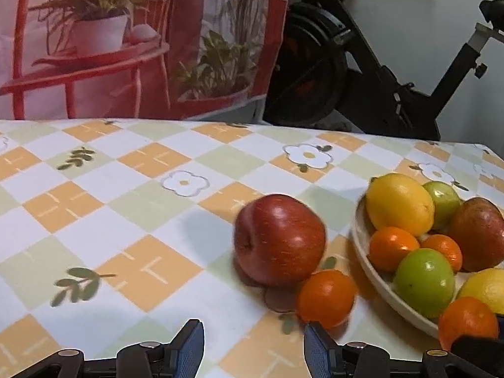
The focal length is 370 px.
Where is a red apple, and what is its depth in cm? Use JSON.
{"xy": [280, 246], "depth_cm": 22.1}
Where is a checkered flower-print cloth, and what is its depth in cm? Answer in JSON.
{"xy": [62, 224], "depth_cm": 27.0}
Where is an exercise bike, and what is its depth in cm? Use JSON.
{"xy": [383, 70], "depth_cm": 95.6}
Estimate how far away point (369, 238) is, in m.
0.30
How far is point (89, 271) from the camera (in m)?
0.24
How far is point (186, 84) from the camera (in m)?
0.98
